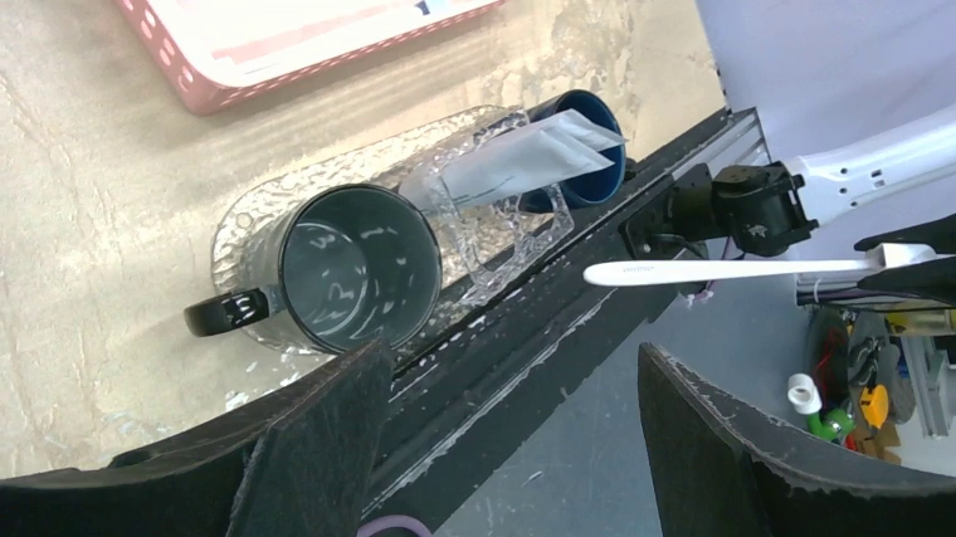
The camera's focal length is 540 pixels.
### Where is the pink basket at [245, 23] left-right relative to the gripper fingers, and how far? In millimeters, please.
Left: 175 millimeters

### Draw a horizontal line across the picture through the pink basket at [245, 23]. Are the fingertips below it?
Yes

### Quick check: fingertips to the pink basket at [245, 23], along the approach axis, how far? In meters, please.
About 0.251 meters

